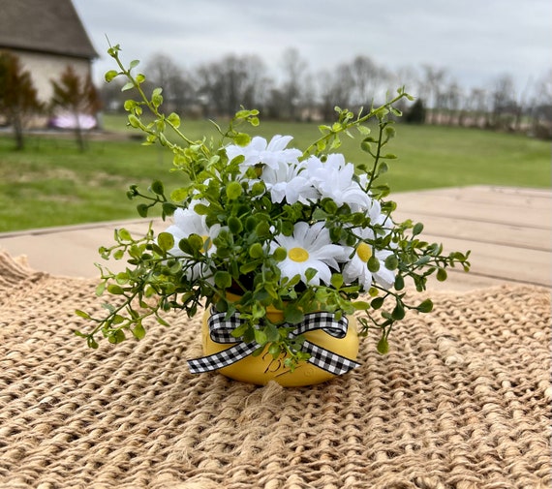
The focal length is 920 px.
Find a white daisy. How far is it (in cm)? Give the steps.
Pixel: (264, 152)
Edges: (227, 154), (299, 150)
Span in pixels = sqrt((299 - 227)**2 + (154 - 150)**2) = 72 px
Real span ~ 4.5 cm
Distance = focal length * real span / span in pixels = 920 * 4.5 / 72 = 57.5 cm
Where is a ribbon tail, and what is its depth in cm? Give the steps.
Pixel: (222, 358)
Edges: (190, 369), (258, 345)
Span in pixels = sqrt((258 - 190)**2 + (369 - 345)**2) = 72 px
Real span ~ 4.6 cm
Distance = focal length * real span / span in pixels = 920 * 4.6 / 72 = 58.8 cm
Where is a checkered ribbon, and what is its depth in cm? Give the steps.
Pixel: (248, 349)
Edges: (188, 360), (345, 335)
Span in pixels = sqrt((345 - 188)**2 + (360 - 335)**2) = 159 px
Real span ~ 10.0 cm
Distance = focal length * real span / span in pixels = 920 * 10.0 / 159 = 57.9 cm
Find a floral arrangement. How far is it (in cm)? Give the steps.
Pixel: (266, 231)
Edges: (118, 231), (467, 255)
Span in pixels = sqrt((467 - 118)**2 + (255 - 231)**2) = 350 px
Real span ~ 21.2 cm
Distance = focal length * real span / span in pixels = 920 * 21.2 / 350 = 55.7 cm
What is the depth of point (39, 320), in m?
0.687
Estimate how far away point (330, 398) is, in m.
0.569
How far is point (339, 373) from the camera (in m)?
0.584
